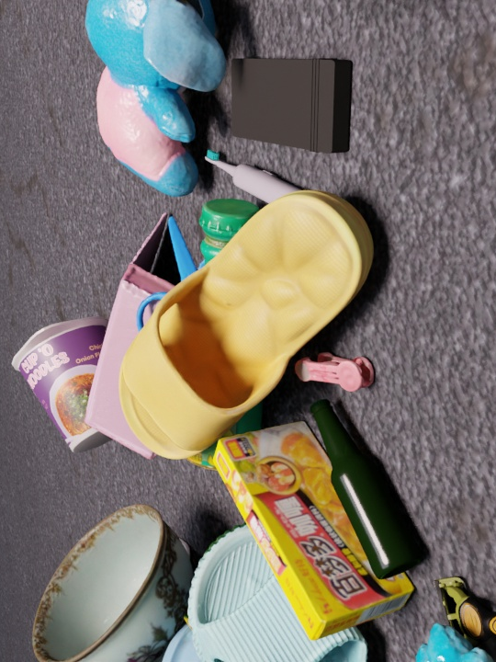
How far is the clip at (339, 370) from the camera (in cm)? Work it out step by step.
Opposite edges: (294, 367), (374, 376)
True span ≈ 5.4 cm
Apparent span = √((374 - 294)² + (376 - 367)²) = 81 px
Focal length ≈ 840 px
Depth = focal length · true span / apparent span = 840 · 5.4 / 81 = 56.0 cm
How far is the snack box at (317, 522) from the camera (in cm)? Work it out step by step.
Opposite edges: (261, 429), (367, 621)
True span ≈ 15.1 cm
Apparent span = √((367 - 261)² + (621 - 429)²) = 219 px
Depth = focal length · true span / apparent span = 840 · 15.1 / 219 = 57.9 cm
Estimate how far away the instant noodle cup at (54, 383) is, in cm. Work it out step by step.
Opposite edges: (75, 319), (75, 452)
True span ≈ 15.1 cm
Apparent span = 452 - 319 = 133 px
Depth = focal length · true span / apparent span = 840 · 15.1 / 133 = 95.4 cm
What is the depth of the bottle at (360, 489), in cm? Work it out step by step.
Opposite edges: (323, 399), (403, 571)
True span ≈ 12.5 cm
Apparent span = √((403 - 323)² + (571 - 399)²) = 190 px
Depth = focal length · true span / apparent span = 840 · 12.5 / 190 = 55.3 cm
